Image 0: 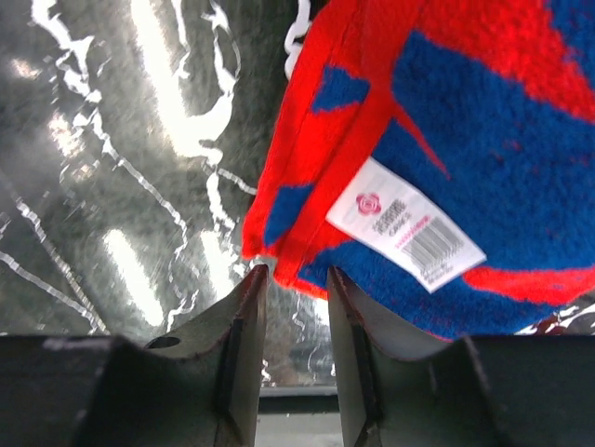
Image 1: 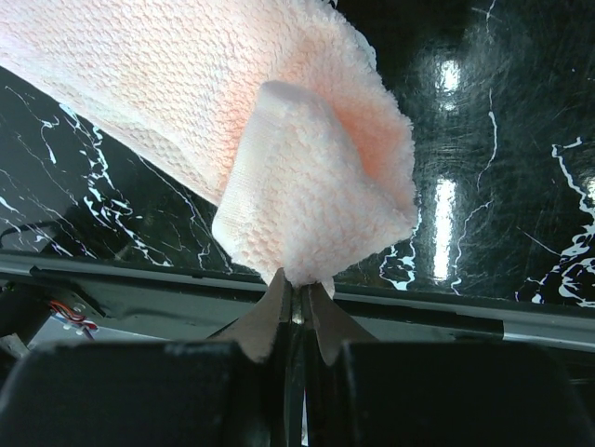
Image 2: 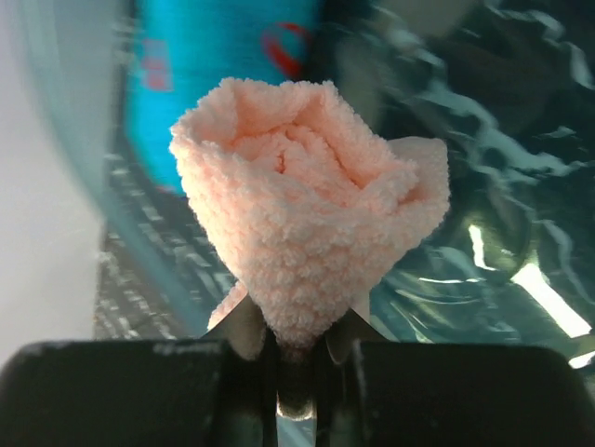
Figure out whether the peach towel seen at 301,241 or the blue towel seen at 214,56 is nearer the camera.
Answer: Should be the peach towel.
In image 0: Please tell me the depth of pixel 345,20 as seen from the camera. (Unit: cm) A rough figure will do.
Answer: Looks like 9 cm.
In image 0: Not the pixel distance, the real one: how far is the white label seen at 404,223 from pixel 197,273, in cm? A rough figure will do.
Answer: Around 9 cm, point to point.
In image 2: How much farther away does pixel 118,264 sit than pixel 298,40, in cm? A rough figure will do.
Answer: By about 37 cm.
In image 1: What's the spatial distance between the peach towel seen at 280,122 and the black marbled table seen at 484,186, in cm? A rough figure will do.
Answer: Close to 11 cm.
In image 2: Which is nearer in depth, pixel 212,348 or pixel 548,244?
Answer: Pixel 212,348, I think.
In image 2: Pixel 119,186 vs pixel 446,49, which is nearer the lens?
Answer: Pixel 446,49 is nearer.
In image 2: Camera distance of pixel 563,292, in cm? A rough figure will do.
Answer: Close to 16 cm.
